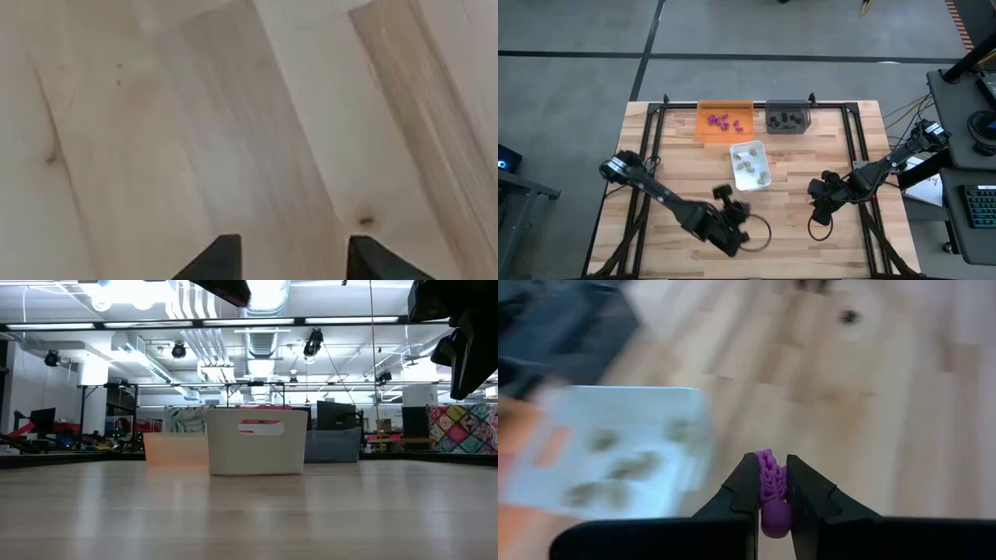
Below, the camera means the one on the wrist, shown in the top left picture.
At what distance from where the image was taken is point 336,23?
201 mm

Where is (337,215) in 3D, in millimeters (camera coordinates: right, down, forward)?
(32, 27, 193)

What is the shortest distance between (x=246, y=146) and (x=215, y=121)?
0.015m

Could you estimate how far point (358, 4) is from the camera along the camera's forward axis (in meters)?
0.201

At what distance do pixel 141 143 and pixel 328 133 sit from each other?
0.069 metres

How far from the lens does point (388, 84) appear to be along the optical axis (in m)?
0.196

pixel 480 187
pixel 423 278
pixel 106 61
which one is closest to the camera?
pixel 423 278

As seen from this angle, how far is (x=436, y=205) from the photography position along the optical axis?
0.621 feet

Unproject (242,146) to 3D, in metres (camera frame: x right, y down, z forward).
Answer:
(-0.002, 0.003, 0.200)

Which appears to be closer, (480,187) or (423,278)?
(423,278)

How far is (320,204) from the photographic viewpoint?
19.4 centimetres

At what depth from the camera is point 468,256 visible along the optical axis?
0.610ft

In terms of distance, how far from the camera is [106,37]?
21.1 centimetres

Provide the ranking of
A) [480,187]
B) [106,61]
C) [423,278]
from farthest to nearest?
[106,61]
[480,187]
[423,278]

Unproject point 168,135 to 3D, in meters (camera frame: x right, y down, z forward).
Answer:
(-0.030, -0.002, 0.204)

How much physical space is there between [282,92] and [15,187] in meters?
0.108

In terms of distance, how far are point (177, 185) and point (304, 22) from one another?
0.075 m

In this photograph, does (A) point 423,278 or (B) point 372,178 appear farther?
(B) point 372,178

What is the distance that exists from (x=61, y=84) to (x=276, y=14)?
8.6cm

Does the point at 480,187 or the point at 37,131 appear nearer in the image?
the point at 480,187

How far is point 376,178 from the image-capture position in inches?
7.59

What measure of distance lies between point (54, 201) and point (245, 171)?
7.4 cm

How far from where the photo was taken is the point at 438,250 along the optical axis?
18.7cm
